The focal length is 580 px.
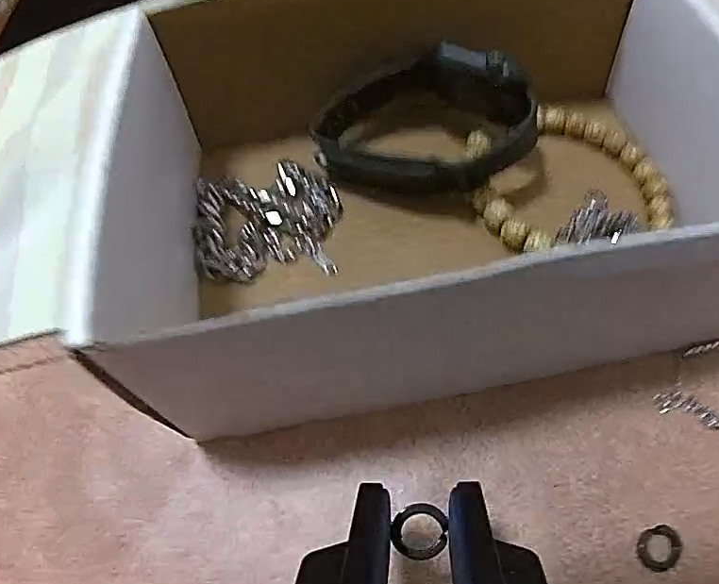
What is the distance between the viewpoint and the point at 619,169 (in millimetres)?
199

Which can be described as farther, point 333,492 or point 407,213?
point 407,213

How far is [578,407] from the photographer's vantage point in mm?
158

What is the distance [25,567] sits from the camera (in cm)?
14.7

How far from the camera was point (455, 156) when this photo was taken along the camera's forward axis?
0.207 metres

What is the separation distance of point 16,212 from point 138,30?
0.348 feet

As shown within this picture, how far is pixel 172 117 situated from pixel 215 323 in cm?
10.8

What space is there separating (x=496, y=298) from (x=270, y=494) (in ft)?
0.287

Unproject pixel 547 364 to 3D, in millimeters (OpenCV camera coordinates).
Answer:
(52, 20, 153)

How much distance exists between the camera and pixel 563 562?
137 millimetres

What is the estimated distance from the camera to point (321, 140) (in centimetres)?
19.3

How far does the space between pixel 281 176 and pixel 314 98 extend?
0.104 ft

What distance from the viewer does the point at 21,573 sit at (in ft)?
0.479

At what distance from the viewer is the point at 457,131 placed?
0.211 meters

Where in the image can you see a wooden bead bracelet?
[645,175]

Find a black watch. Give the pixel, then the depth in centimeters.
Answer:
(430, 133), 21.2 centimeters

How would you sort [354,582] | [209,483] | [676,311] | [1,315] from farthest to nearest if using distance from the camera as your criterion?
1. [1,315]
2. [209,483]
3. [676,311]
4. [354,582]

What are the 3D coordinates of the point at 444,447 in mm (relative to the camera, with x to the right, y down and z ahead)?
(24, 43, 157)

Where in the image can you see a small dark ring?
[418, 531]

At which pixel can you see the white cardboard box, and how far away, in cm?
(459, 322), 11.9 cm

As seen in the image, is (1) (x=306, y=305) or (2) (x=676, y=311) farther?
(2) (x=676, y=311)
